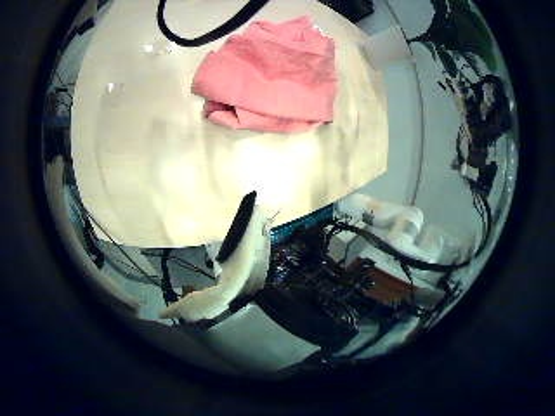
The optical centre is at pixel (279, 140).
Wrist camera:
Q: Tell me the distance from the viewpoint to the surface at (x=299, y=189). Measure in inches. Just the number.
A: 12.9
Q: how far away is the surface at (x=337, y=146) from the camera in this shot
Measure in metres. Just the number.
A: 0.383
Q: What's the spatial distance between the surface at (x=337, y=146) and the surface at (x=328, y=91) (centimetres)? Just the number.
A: 17.1
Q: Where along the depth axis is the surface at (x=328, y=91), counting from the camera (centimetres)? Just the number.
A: 30.3
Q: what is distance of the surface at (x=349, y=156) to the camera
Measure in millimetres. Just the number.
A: 415
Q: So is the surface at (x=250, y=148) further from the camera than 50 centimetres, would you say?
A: No.
